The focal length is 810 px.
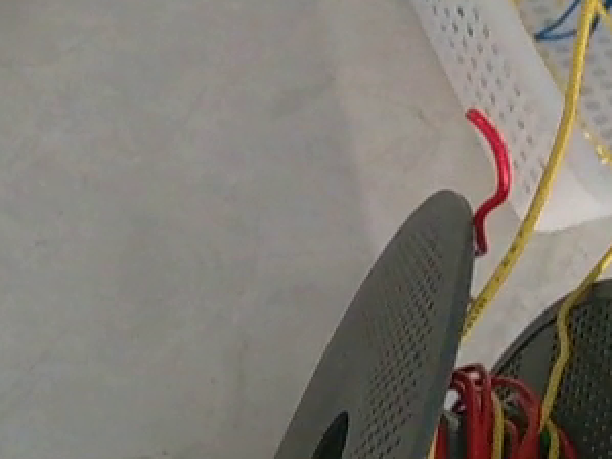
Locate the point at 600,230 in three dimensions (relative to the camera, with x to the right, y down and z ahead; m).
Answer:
(0.157, 0.001, 0.425)

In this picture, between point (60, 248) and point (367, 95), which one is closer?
point (60, 248)

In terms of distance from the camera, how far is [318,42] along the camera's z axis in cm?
43.3

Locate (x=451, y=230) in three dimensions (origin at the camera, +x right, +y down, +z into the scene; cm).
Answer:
(3.6, 0.0, 19.8)

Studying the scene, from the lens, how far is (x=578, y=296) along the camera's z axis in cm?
25.8

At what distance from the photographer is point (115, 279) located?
354 millimetres

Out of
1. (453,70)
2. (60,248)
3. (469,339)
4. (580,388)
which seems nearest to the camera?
(580,388)

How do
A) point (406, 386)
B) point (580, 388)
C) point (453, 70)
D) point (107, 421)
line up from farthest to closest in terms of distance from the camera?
point (453, 70) → point (107, 421) → point (580, 388) → point (406, 386)

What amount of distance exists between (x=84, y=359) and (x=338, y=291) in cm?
11.8

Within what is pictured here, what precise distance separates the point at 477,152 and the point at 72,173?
20.7 cm

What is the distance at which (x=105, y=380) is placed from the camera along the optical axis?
33.5cm

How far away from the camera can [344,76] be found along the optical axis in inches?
16.85

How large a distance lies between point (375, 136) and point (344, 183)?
3.4 cm

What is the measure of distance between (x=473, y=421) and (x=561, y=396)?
0.180ft

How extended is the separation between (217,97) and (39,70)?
0.086 meters

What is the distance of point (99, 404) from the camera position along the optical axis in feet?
1.085

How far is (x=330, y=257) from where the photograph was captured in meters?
0.383

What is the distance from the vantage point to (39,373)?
33.0 centimetres

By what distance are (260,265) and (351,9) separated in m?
0.164

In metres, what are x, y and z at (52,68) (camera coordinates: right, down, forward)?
(-0.122, -0.077, 0.389)

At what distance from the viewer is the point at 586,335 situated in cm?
24.3

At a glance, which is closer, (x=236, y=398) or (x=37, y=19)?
(x=236, y=398)
